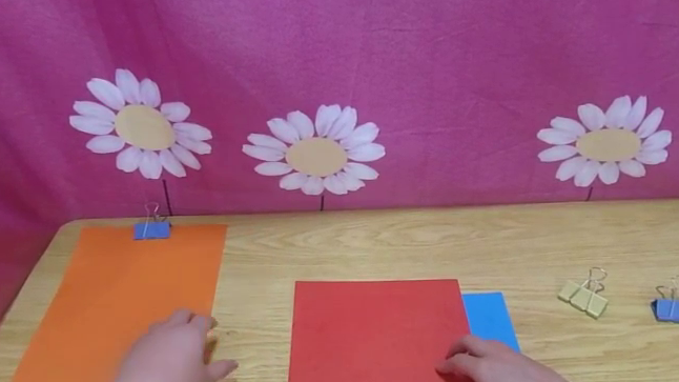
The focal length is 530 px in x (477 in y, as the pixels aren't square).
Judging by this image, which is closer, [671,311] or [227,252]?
[671,311]

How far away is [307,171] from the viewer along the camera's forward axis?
717 millimetres

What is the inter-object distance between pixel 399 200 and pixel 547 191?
22.3 centimetres

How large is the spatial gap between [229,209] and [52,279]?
25.3cm

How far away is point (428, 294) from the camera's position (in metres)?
0.669

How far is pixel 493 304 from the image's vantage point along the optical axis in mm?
658

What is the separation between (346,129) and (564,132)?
302mm

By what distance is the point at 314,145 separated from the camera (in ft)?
2.203

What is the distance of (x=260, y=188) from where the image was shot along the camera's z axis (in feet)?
2.493

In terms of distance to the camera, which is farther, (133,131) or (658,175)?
(658,175)

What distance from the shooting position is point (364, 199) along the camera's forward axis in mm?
783

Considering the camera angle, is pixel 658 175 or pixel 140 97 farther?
pixel 658 175

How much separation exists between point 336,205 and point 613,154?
1.301 feet

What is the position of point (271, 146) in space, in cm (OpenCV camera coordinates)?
(-8.7, -6.5, 67.8)

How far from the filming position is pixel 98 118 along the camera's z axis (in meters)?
0.670

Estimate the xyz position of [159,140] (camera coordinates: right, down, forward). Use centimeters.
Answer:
(-24.1, -7.6, 70.5)

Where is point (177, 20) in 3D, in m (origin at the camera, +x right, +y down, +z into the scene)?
(-0.167, -0.195, 0.529)

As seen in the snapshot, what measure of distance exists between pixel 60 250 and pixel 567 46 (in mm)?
729

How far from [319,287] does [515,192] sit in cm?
33.5

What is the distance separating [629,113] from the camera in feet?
2.134

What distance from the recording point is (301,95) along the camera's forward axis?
0.614 metres
